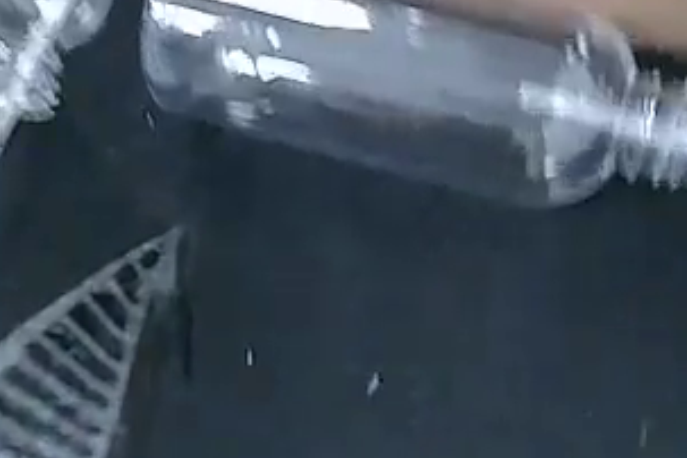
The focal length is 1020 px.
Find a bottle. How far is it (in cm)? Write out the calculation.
Pixel: (404, 89)
Edges: (403, 174), (442, 15)
Size in pixels = sqrt((442 - 403)**2 + (174 - 15)**2) = 164 px
Actual size ~ 3.7 cm
Distance = focal length * actual size / size in pixels = 1020 * 3.7 / 164 = 23.0 cm
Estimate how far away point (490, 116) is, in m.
0.210
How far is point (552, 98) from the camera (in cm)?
20.6
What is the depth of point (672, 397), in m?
0.207
